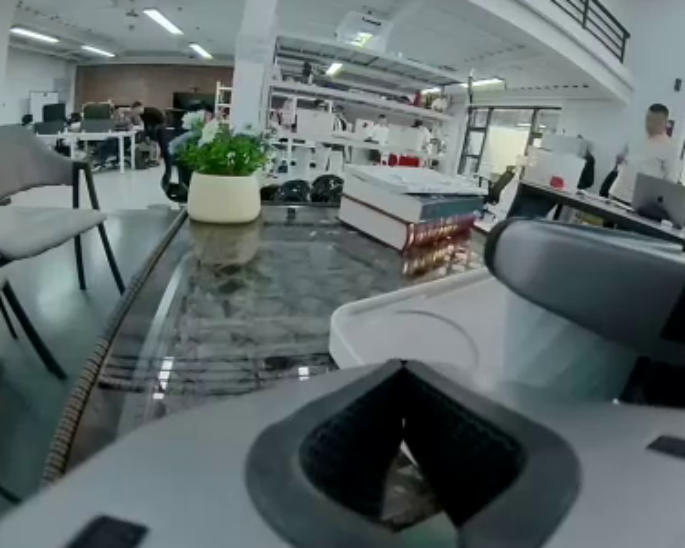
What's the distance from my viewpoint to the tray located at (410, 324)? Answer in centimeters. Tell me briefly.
The range from the camera to the tray located at (410, 324) is 24.1 cm.
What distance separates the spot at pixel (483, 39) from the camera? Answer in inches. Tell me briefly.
From the lens, the spot at pixel (483, 39) is about 102.7 in away.
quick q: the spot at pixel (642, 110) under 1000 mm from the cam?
no
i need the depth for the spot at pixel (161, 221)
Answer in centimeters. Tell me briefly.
The depth of the spot at pixel (161, 221) is 216.5 cm.
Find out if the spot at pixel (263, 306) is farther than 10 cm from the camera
yes
